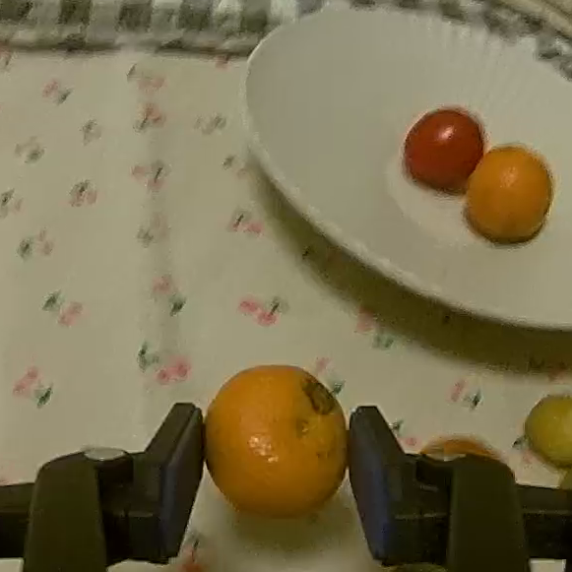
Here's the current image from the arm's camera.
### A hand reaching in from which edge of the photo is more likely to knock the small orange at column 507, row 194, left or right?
right

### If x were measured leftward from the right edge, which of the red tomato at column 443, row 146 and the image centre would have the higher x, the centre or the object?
the centre

